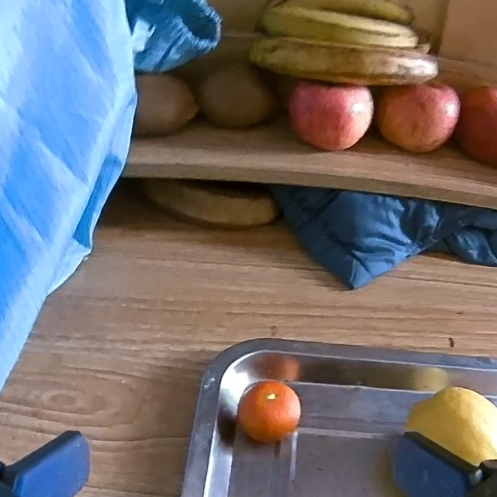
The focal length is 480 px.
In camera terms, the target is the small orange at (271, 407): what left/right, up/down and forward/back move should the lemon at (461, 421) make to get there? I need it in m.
Left by 0.091 m / up by 0.004 m / forward by 0.034 m.
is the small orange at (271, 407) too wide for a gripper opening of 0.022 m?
Yes.
